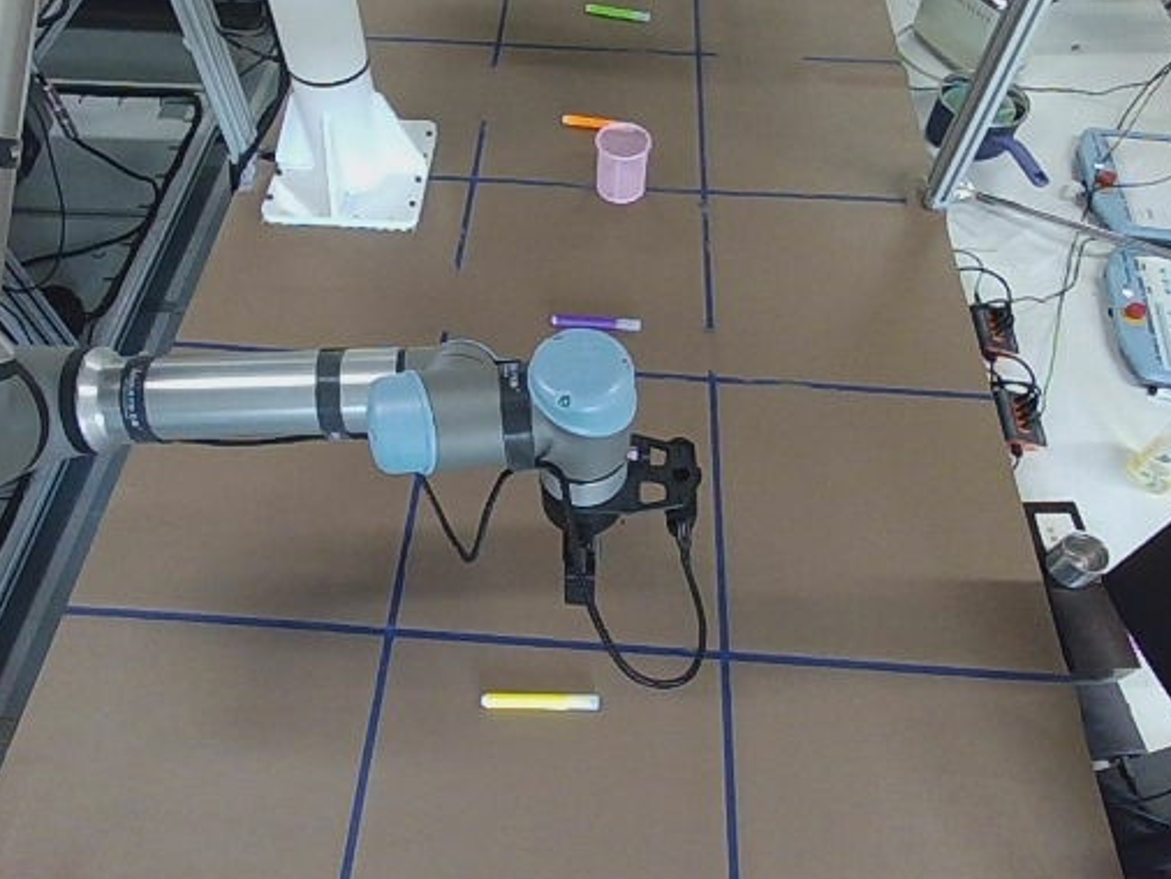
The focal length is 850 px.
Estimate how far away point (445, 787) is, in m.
0.928
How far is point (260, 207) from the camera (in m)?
1.438
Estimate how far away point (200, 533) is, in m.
1.100
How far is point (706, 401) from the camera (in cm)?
122.0
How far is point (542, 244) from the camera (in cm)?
140.0
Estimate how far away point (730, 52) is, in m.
1.708
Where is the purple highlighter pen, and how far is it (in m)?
(623, 322), 1.294 m
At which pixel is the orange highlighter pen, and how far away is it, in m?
(568, 119), 1.572 m
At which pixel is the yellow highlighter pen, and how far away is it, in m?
(558, 702), 0.971 m
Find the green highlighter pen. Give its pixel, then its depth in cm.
(602, 10), 177.8 cm
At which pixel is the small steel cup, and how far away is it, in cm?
(1077, 560), 109.0 cm
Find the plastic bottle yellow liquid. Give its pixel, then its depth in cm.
(1158, 463), 121.3 cm
